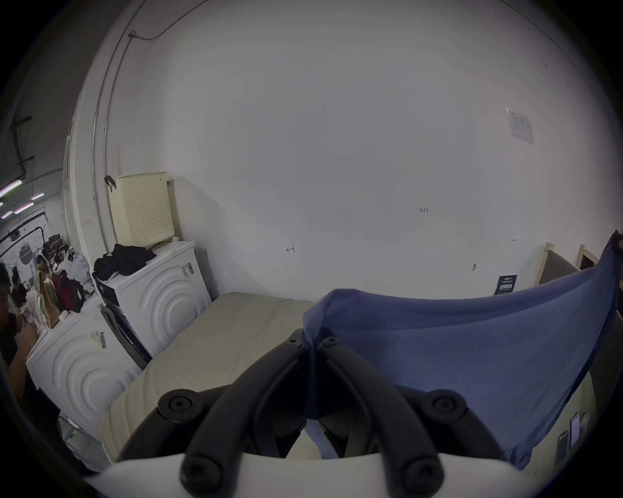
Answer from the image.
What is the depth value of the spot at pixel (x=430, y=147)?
About 59.6 centimetres.
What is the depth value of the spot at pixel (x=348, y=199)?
About 77.8 centimetres.
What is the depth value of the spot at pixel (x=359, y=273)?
About 88.6 centimetres.
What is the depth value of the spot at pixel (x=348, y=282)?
About 91.9 centimetres.
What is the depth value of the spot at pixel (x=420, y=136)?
About 59.3 centimetres.
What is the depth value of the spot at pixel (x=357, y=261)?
About 86.8 centimetres.
